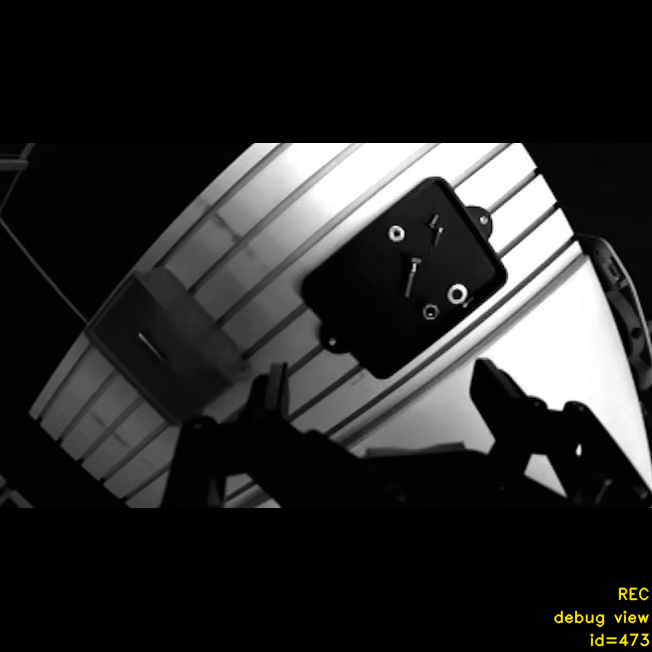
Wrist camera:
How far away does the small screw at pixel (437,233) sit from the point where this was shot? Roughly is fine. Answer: 16 in
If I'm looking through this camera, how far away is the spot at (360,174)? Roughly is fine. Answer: 15 in
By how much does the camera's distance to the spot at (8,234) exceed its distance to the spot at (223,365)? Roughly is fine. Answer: 33 in
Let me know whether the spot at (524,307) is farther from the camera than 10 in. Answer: yes
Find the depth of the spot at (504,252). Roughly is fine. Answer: 16 in
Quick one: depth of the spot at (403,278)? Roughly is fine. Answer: 16 in
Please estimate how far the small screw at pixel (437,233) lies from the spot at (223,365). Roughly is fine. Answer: 11 in
